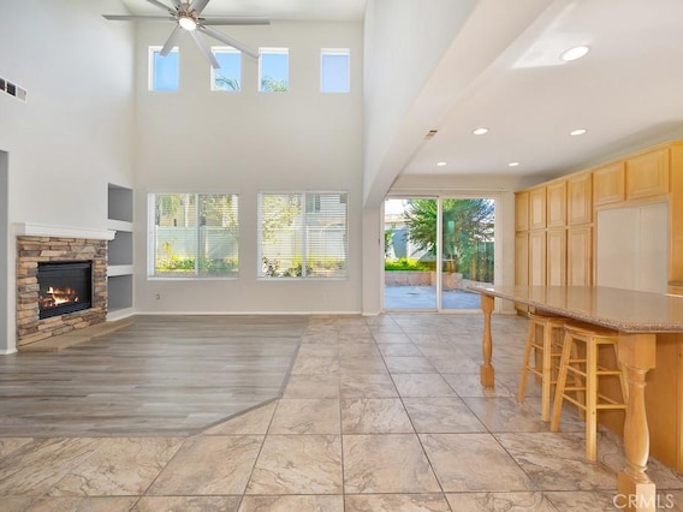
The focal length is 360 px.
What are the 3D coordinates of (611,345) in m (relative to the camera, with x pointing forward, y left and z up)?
(2.32, -1.73, -0.57)

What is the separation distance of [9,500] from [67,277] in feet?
13.2

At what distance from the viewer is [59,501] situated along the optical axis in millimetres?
1660

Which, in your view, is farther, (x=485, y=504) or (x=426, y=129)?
(x=426, y=129)

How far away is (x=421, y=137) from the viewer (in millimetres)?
2826

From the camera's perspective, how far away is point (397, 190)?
6.70 m

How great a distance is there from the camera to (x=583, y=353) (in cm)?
260

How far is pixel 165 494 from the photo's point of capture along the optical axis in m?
1.70

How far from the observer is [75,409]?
2.62 metres

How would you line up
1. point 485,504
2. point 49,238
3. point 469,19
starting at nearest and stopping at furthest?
1. point 469,19
2. point 485,504
3. point 49,238

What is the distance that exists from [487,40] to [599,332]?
5.54 ft

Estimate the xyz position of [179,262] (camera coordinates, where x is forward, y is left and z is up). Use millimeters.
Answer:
(6467, 2903, -118)

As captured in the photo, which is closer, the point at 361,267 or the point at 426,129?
the point at 426,129

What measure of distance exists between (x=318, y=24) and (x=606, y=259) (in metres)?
5.86

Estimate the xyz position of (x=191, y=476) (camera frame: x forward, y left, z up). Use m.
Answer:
(1.83, 0.76, -1.12)

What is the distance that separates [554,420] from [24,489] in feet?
9.65

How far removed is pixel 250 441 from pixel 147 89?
651 cm

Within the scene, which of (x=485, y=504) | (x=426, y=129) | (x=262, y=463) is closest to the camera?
(x=485, y=504)

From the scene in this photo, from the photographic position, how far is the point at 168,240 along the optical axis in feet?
21.2

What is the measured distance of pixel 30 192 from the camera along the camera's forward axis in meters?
4.24

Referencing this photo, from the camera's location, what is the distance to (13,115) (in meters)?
4.03

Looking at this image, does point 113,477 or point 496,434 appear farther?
point 496,434

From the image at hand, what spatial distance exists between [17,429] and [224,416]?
1280 millimetres
